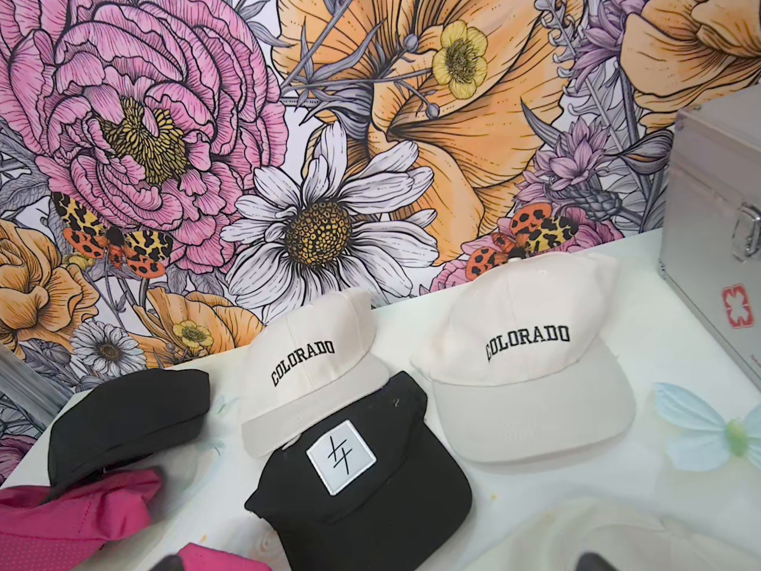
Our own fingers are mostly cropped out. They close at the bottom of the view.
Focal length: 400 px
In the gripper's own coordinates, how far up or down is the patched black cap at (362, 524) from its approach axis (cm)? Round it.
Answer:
19cm down.
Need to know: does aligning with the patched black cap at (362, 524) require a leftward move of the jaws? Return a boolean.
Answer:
True
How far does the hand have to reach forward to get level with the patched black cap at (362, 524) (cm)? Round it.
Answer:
17cm.
